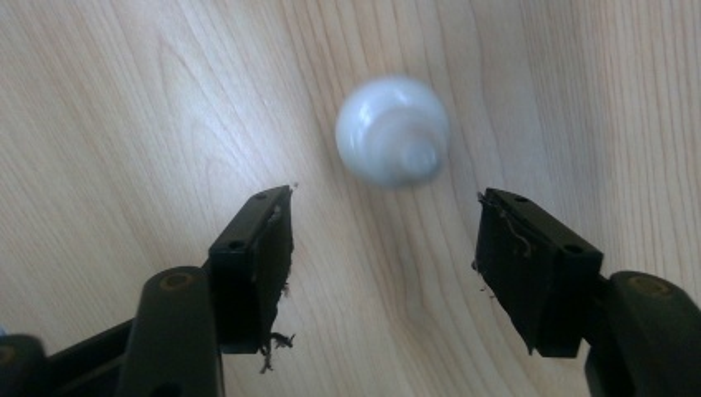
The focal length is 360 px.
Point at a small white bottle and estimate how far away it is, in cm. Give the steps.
Position in the image: (392, 124)
Opposite edges: (336, 131), (448, 131)
Size in the image = 448 - 336 = 112 px
Physical size ≈ 4.5 cm
Depth = focal length × physical size / size in the image = 360 × 4.5 / 112 = 14.5 cm
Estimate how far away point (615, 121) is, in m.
0.146
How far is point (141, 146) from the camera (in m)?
0.144
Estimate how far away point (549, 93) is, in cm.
14.2
